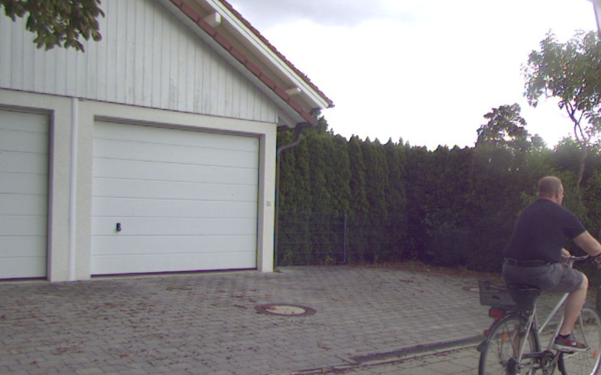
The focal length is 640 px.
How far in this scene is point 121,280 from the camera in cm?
935

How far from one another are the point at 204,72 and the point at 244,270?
3175mm

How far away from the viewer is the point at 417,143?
15.3 metres

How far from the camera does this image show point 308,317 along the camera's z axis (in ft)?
24.6

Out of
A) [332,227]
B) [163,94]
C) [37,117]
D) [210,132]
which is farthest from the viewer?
[332,227]

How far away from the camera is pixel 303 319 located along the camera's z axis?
7352mm

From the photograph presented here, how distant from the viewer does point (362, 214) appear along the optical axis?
14111mm

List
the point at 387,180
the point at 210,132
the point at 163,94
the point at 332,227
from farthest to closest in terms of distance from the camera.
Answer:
the point at 387,180, the point at 332,227, the point at 210,132, the point at 163,94

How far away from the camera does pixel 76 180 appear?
9.33m

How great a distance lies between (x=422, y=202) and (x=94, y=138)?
7.83 meters

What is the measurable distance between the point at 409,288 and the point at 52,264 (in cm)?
524

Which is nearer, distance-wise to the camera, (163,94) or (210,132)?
(163,94)

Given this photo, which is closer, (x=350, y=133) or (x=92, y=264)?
(x=92, y=264)

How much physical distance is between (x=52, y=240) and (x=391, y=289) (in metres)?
4.92

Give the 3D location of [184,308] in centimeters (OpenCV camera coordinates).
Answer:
(-134, 137, 758)

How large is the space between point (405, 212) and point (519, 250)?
1051 centimetres

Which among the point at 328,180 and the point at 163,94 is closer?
the point at 163,94

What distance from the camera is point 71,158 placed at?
9312mm

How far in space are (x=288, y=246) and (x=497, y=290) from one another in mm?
8661

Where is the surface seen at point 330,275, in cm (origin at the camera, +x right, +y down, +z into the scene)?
(52, 145, 1087)

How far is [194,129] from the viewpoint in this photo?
1057 cm

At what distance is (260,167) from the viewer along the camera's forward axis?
1119 centimetres

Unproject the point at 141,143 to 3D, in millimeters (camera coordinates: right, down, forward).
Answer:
(-2393, -641, 10055)
